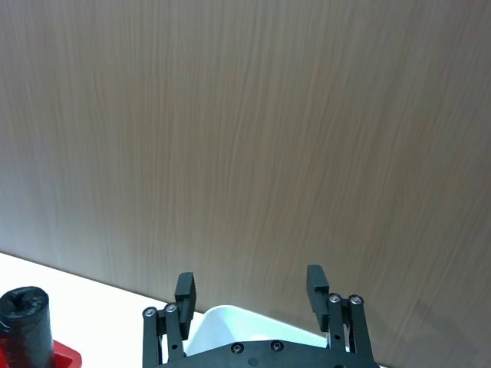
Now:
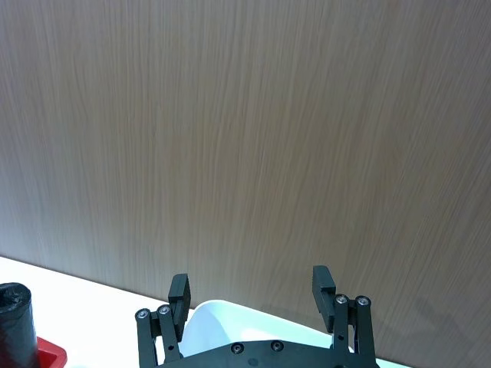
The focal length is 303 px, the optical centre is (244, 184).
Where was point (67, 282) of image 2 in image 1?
[79, 284]
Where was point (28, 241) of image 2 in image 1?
[42, 242]
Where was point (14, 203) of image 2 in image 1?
[29, 204]
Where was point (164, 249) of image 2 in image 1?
[177, 254]
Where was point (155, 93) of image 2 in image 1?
[173, 99]
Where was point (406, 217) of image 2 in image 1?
[424, 229]
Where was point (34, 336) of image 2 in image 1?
[51, 340]
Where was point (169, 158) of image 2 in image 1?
[185, 164]
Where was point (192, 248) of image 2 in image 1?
[205, 253]
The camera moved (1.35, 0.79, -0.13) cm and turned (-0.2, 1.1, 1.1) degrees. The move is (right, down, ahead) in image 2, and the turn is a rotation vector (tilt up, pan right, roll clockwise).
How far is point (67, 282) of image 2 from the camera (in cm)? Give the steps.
Match in image 1: (79, 284)
Lens distortion: small
With the camera's turn undone = (79, 284) rotated by (0.2, -1.1, -1.1) degrees = (74, 287)
Disparity in x = 74 - 67 = 7 px, too small to triangulate
Depth by eye ≈ 52.6 cm
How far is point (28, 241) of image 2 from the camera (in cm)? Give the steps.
Match in image 1: (42, 242)
Lens distortion: small
With the camera's turn undone = (42, 242) rotated by (0.2, -1.1, -1.1) degrees = (35, 246)
Disparity in x = 35 - 28 = 7 px, too small to triangulate
Depth by eye ≈ 53.2 cm
